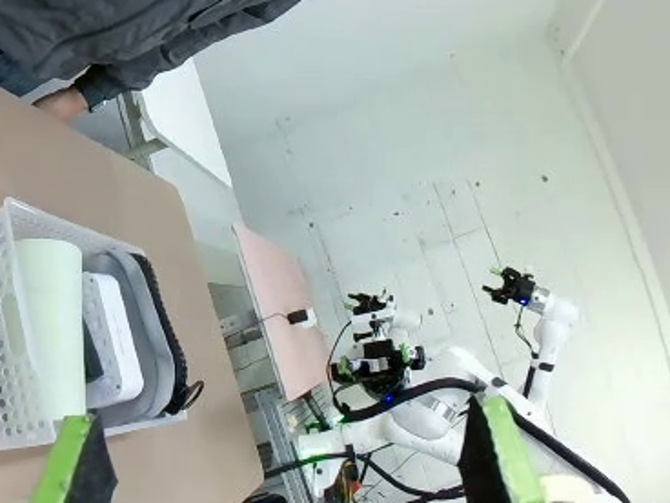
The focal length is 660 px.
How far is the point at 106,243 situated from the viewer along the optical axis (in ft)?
2.228

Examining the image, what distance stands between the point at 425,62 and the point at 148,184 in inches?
125.68

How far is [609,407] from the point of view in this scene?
3526 millimetres

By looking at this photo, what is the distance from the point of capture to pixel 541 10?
3664mm

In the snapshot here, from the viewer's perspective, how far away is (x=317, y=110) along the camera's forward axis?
13.892 ft

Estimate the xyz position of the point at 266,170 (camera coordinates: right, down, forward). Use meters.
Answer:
(-0.446, -0.534, 4.323)

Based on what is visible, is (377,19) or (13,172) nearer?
(13,172)

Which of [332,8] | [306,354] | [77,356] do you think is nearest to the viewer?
[77,356]

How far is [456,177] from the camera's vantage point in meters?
3.993

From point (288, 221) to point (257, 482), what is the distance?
3.181m

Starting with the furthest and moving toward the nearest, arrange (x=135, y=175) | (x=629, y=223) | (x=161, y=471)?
(x=629, y=223) → (x=135, y=175) → (x=161, y=471)

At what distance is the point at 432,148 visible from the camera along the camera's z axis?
4.063m

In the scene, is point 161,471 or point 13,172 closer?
point 13,172

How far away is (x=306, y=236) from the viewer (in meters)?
4.187

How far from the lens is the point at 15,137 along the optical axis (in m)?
0.687

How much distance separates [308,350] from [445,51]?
2151 mm

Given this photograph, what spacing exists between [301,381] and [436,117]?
222.7 cm

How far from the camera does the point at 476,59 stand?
4.073 m

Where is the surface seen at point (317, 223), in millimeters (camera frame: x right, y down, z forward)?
(-107, -178, 4188)

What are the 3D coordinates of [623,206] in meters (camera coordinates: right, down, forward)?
(1.723, -0.244, 3.677)

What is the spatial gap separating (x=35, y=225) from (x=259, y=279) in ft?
6.201

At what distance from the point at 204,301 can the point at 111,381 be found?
579 mm

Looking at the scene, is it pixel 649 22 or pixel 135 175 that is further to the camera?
pixel 649 22
